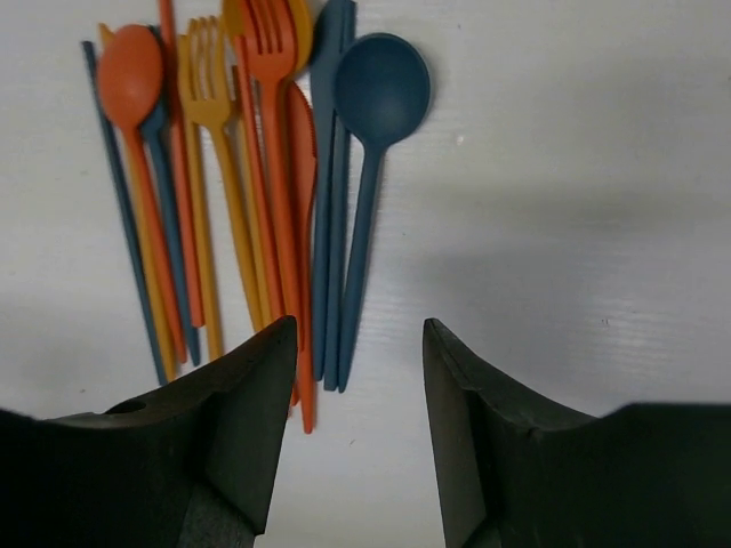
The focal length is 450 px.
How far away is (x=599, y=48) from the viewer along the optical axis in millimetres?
173

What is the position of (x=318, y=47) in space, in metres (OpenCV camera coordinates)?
(-0.025, -0.096, 0.192)

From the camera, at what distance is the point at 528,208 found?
19.7 centimetres

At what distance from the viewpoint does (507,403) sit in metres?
0.078

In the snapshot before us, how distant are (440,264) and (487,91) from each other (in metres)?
0.078

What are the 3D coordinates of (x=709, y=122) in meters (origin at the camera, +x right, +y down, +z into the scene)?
(0.131, -0.058, 0.173)

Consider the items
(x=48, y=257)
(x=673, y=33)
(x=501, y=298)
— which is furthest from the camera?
(x=48, y=257)

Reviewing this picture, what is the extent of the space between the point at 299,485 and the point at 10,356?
0.207 metres

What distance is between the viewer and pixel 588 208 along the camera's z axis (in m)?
0.192

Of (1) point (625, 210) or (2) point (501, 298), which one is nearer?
(1) point (625, 210)

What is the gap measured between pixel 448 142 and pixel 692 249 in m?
0.114

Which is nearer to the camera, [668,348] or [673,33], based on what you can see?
[673,33]

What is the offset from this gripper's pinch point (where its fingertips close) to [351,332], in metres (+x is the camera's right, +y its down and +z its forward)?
(-0.007, 0.013, 0.082)

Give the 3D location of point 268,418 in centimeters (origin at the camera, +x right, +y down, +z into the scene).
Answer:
(-2.7, 3.7, 11.1)

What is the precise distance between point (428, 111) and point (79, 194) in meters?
0.192

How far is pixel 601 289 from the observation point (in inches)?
7.92

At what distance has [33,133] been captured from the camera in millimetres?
234

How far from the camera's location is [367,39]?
176 millimetres

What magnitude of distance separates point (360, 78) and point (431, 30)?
1.38 inches

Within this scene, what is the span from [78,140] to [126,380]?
0.143 meters

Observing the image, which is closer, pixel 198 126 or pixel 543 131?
pixel 543 131

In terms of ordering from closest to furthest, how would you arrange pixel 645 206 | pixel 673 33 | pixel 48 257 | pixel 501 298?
pixel 673 33
pixel 645 206
pixel 501 298
pixel 48 257

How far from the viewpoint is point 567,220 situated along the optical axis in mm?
195

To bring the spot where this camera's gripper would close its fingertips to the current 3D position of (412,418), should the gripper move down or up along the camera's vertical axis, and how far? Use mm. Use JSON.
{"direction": "down", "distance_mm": 61}

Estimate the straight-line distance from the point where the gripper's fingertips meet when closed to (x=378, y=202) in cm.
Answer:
7.9

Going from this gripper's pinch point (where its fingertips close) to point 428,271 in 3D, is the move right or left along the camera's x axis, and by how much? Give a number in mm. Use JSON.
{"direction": "right", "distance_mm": 31}

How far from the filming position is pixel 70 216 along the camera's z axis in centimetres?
24.6
